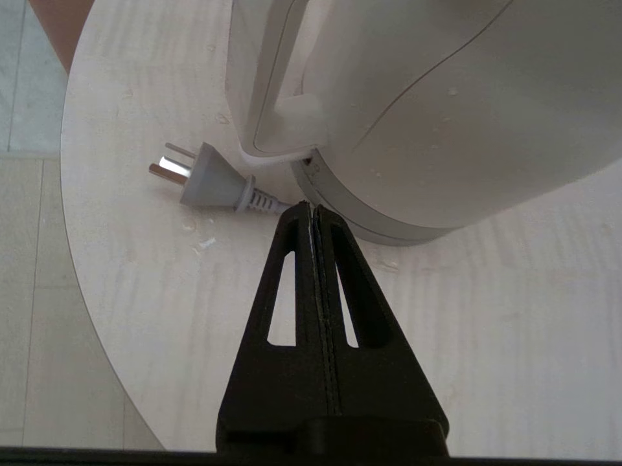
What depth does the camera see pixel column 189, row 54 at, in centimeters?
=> That's 27.7 centimeters.
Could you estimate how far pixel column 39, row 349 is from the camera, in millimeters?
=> Somewhere near 890 millimeters.
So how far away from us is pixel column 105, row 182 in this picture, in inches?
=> Depth: 9.7 inches.
